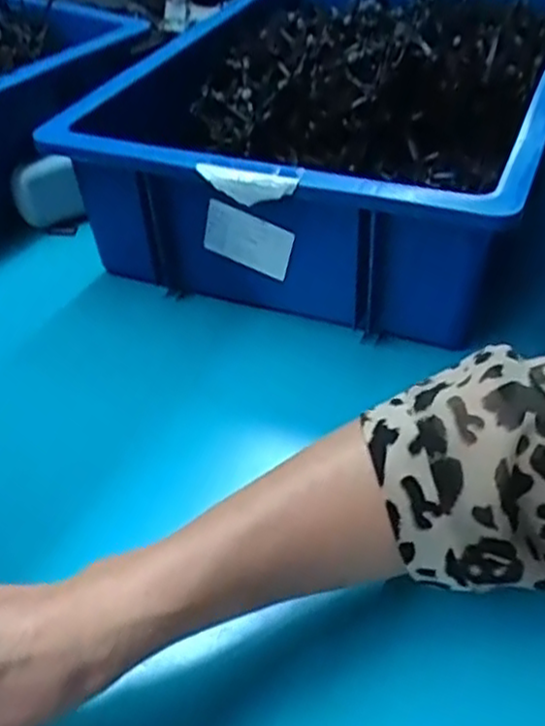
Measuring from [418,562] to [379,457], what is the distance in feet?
0.16

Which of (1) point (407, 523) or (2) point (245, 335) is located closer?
(1) point (407, 523)

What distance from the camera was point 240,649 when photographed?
0.33 m

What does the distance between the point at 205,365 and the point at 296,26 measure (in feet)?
1.08

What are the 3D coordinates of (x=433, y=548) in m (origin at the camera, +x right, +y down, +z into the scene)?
(0.065, 0.074, 0.292)

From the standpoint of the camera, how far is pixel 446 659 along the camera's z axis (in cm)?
33.0

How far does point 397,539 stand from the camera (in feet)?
0.95

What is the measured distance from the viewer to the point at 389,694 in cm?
32.7

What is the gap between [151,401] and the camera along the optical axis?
580 millimetres

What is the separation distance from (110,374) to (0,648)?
348mm

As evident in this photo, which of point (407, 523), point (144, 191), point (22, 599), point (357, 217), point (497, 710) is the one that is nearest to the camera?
point (22, 599)

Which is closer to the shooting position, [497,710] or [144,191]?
[497,710]

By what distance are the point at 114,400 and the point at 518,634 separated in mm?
362

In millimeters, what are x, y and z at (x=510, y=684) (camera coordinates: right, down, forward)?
(107, 145, 323)

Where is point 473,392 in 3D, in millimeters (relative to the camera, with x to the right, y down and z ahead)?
(83, 12, 303)

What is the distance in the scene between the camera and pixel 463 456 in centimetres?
28.5

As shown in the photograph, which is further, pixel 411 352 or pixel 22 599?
pixel 411 352

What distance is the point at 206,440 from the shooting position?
585 millimetres

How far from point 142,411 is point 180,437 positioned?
37 millimetres

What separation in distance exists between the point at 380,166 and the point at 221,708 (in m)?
0.46

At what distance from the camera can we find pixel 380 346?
1.634 ft

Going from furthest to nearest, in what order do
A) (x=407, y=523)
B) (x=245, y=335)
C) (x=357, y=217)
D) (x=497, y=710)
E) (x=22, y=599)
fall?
(x=245, y=335)
(x=357, y=217)
(x=497, y=710)
(x=407, y=523)
(x=22, y=599)

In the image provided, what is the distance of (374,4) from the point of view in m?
0.70
